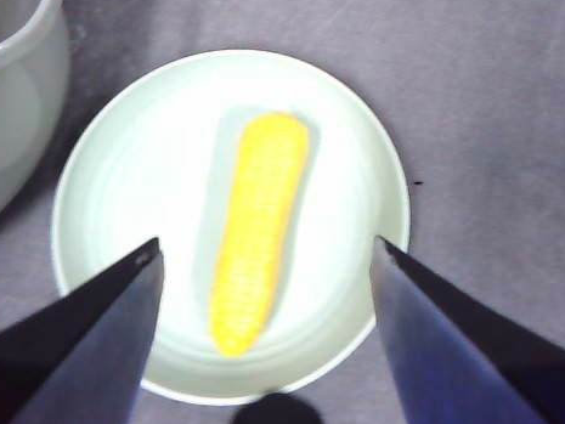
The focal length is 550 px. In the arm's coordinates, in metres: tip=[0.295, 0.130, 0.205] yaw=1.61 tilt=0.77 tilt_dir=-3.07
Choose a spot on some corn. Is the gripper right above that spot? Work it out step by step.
Corn: at (273, 141)
Where the gripper would land: (276, 322)
Error right in the image ≈ 0.000 m
Error up in the image ≈ 0.091 m
Image right, in the arm's axes = (cos(yaw), sin(yaw)) = (cos(1.61), sin(1.61)) = (-0.039, 0.999)
Image up, in the arm's axes = (-sin(yaw), cos(yaw)) = (-0.999, -0.039)
Move = error right · image right + error up · image up = 0.000 · (-0.039, 0.999) + 0.091 · (-0.999, -0.039) = (-0.091, -0.004) m
Goal = tip + move = (0.295, 0.130) + (-0.091, -0.004) = (0.204, 0.126) m
Distance to move = √((-0.091)² + (-0.004)²) = 0.091 m
Lined up (within 0.02 m)? 0.091 ≥ 0.02, so no
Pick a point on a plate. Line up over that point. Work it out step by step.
Plate: at (146, 174)
Where the gripper would land: (276, 322)
Error right in the image ≈ -0.080 m
Error up in the image ≈ 0.085 m
Image right, in the arm's axes = (cos(yaw), sin(yaw)) = (cos(1.61), sin(1.61)) = (-0.039, 0.999)
Image up, in the arm's axes = (-sin(yaw), cos(yaw)) = (-0.999, -0.039)
Move = error right · image right + error up · image up = -0.080 · (-0.039, 0.999) + 0.085 · (-0.999, -0.039) = (-0.082, -0.083) m
Goal = tip + move = (0.295, 0.130) + (-0.082, -0.083) = (0.213, 0.047) m
Distance to move = √((-0.082)² + (-0.083)²) = 0.117 m
Lined up before the move (within 0.02 m)? 0.117 ≥ 0.02, so no
